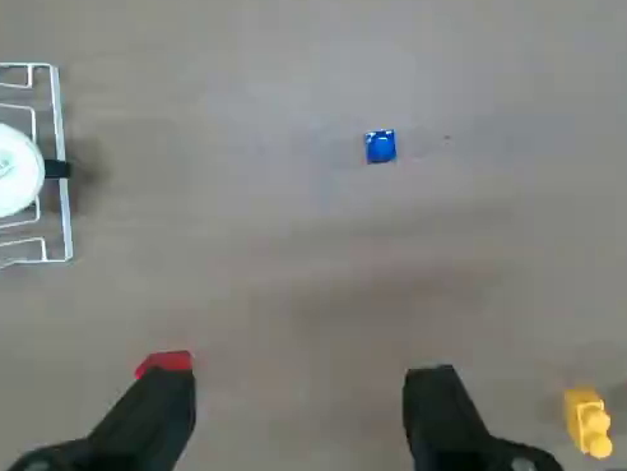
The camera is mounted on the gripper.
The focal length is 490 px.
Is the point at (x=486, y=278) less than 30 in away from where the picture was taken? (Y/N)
Y
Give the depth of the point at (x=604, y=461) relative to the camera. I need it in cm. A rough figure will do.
61 cm
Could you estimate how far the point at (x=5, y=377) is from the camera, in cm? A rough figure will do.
63 cm
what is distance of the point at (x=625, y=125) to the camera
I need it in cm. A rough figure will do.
55 cm
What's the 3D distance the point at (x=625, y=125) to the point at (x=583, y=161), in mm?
62 mm
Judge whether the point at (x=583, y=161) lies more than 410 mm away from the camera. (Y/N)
Y
